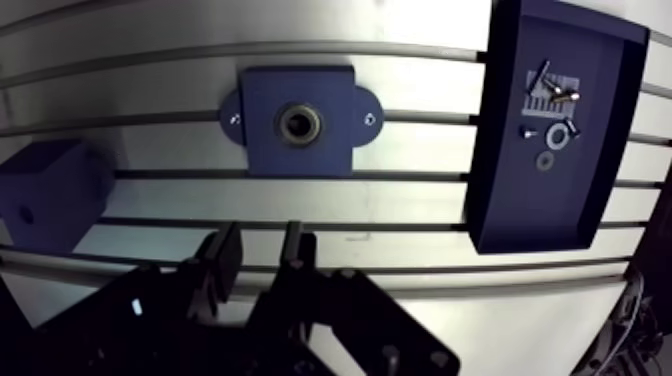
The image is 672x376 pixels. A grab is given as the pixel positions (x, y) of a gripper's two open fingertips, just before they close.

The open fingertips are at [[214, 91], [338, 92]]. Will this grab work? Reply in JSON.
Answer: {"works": false, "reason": "finger_hits_object"}

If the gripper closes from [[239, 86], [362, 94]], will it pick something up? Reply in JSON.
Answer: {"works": true}

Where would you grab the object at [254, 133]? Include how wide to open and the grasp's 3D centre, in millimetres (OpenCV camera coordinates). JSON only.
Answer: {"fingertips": [[240, 115], [364, 117]], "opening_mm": 90, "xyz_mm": [-21, -59, 270]}

